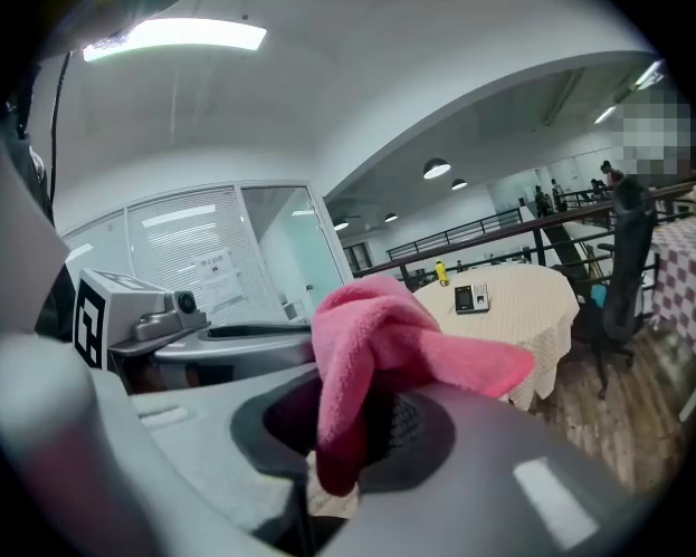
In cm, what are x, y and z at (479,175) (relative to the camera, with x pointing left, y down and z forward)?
(-571.5, -446.2, 553.3)

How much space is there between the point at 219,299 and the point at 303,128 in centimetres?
309.2

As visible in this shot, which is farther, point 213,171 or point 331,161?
point 331,161

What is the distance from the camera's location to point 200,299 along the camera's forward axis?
1.329m

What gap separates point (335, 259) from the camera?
257.9cm

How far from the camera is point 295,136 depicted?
240.8 cm

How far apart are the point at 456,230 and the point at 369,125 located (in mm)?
7502

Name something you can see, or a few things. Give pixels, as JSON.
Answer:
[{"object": "pink terry cloth", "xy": [374, 332]}]

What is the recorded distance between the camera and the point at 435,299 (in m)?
1.143

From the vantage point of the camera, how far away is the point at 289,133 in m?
2.333

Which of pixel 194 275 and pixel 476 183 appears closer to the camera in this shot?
pixel 194 275

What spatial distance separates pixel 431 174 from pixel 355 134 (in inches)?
84.06

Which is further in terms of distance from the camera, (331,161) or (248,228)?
(331,161)

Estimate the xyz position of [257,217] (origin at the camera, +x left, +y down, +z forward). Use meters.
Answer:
(1.229, -0.836, 2.058)

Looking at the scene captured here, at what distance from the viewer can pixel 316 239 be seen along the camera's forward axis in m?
2.705

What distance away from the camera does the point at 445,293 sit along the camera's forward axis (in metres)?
1.165

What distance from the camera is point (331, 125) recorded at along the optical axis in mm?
2095

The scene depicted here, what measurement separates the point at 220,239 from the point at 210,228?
0.172 metres
